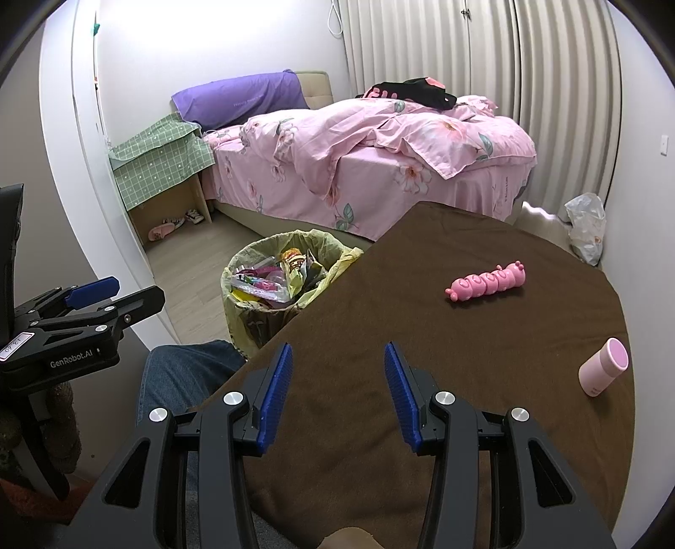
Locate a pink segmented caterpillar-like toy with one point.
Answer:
[484, 285]

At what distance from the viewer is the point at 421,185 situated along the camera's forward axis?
22.93 inches

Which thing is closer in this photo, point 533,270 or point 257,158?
point 533,270

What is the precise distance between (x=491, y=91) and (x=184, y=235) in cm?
269.0

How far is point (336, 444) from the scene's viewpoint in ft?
0.674

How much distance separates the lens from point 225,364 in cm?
55.6

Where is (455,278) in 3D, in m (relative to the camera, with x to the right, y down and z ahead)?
(0.176, -0.009, 0.361)

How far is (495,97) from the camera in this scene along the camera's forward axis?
1.411 meters

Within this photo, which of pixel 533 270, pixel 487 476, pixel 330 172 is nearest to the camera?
pixel 487 476

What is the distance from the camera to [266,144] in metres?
0.846

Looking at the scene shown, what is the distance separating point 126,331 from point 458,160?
74.9cm

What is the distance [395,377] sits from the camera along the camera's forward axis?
0.098 m

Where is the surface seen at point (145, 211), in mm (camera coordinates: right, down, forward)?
(-1507, -566, 1585)

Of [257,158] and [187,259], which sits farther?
[187,259]

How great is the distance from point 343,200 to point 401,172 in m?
0.247

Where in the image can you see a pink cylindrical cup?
(603,367)

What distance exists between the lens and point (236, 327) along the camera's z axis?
392mm

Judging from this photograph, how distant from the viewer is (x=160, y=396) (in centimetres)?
32.2

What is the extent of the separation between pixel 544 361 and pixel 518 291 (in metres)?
0.126
